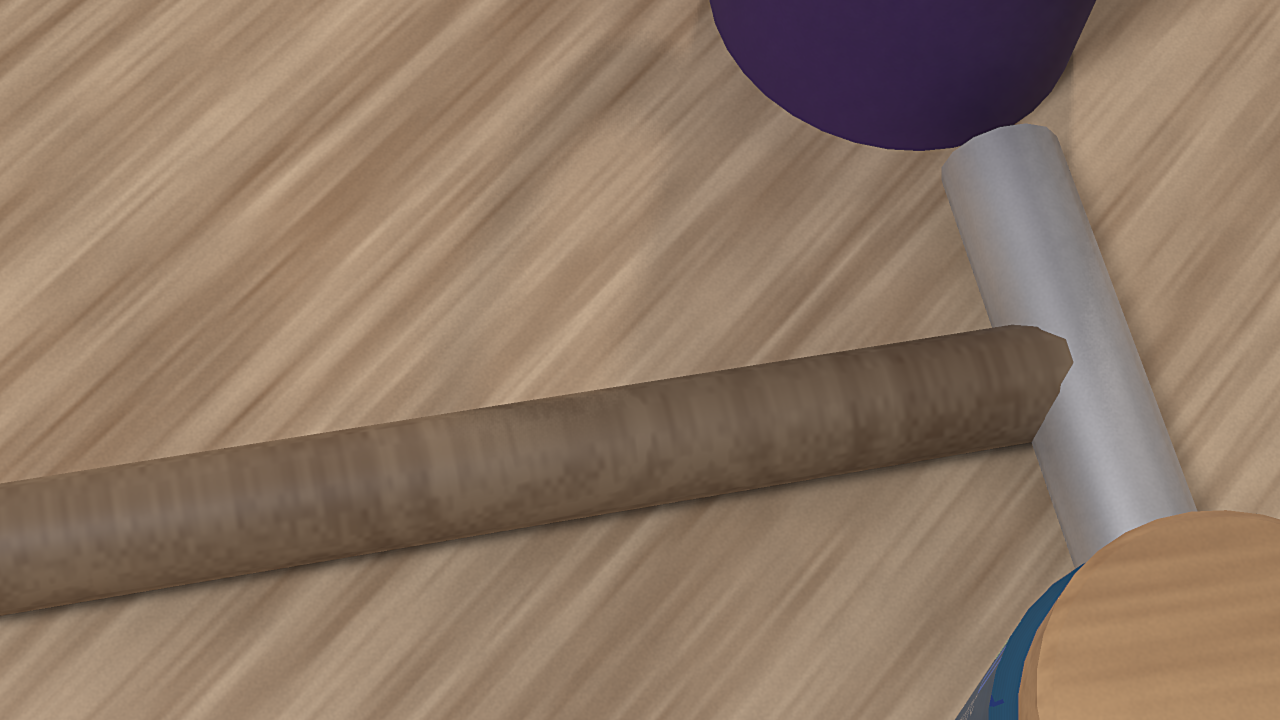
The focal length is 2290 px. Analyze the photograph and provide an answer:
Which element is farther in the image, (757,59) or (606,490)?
(757,59)

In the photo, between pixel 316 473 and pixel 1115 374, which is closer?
pixel 316 473

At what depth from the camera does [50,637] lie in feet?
1.457

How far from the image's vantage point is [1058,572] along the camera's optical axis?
0.474 metres

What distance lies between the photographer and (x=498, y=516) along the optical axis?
448 mm

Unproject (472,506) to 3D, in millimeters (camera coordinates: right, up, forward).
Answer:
(-33, -29, 445)

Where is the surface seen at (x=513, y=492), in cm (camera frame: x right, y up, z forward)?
(-2.5, -2.6, 44.6)

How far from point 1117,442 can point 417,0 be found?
19.0 centimetres

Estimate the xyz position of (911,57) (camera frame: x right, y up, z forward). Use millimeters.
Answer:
(58, 65, 490)

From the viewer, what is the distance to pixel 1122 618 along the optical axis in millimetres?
340

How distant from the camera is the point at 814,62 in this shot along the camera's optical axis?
0.503 metres

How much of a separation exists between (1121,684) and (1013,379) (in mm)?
138

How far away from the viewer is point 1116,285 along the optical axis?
1.672ft

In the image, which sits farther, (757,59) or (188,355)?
(757,59)

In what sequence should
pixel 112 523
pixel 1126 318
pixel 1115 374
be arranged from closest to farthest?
pixel 112 523, pixel 1115 374, pixel 1126 318

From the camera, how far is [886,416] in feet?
1.511

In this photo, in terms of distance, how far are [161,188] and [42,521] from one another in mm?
95

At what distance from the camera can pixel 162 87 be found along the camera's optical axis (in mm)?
508

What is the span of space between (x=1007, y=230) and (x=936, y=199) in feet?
0.111

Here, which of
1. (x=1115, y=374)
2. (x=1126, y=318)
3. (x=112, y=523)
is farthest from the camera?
(x=1126, y=318)

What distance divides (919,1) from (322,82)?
0.444ft

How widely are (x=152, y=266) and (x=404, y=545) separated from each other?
0.088 meters

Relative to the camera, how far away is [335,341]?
48.2cm
